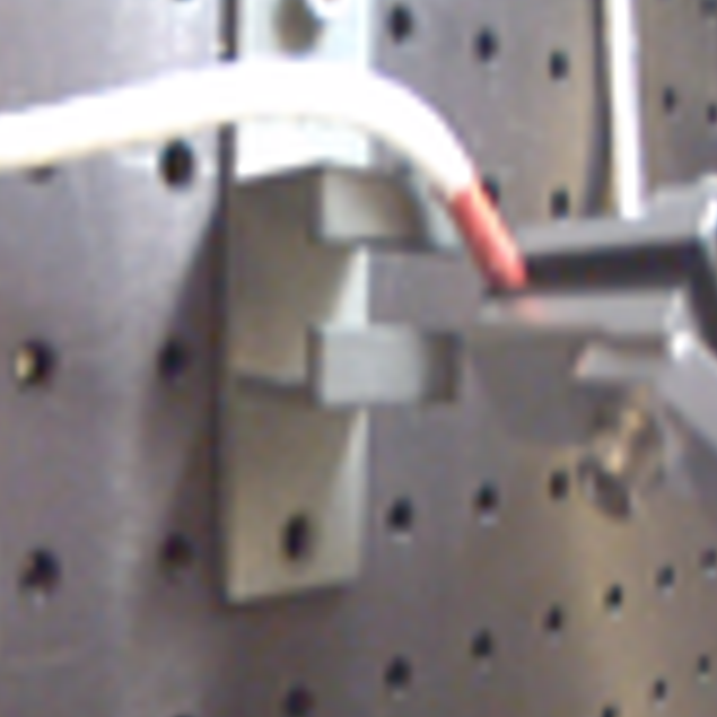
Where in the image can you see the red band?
[494, 214]

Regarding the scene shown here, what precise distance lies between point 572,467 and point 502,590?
0.097 ft

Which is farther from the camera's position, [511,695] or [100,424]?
[511,695]

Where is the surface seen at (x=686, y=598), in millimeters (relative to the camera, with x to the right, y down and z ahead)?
(94, 52, 249)

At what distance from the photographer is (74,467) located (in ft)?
0.448

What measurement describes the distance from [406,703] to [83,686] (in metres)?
0.070

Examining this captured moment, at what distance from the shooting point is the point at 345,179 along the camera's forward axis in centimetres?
13.3

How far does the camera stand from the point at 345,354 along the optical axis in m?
0.133

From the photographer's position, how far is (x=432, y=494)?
184mm

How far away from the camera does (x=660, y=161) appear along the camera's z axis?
9.21 inches

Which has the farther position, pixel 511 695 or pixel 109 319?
pixel 511 695

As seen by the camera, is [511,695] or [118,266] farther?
[511,695]

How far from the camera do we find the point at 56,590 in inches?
5.32

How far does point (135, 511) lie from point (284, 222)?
0.141 feet

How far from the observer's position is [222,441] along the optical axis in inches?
5.94

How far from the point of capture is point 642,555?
9.19 inches

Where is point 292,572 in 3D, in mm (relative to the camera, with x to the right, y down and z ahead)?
(-11, 28, 159)

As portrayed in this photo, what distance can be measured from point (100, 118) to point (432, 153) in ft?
0.149
